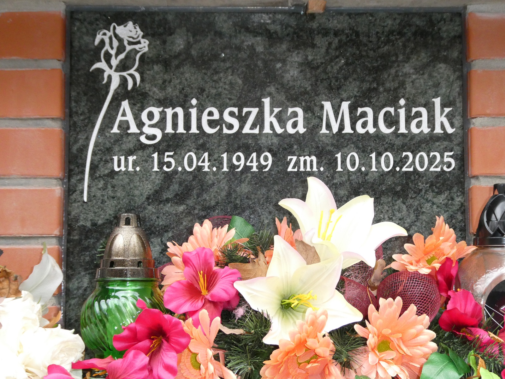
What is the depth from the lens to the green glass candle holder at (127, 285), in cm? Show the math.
Opposite edges: (138, 215), (88, 348)
True size across the line of sight ≈ 17.4 cm
Apparent size = √((138 − 88)² + (348 − 215)²) = 142 px
Focal length ≈ 950 px
Distance from the camera = focal length × true size ÷ apparent size = 950 × 17.4 ÷ 142 = 116.4 cm
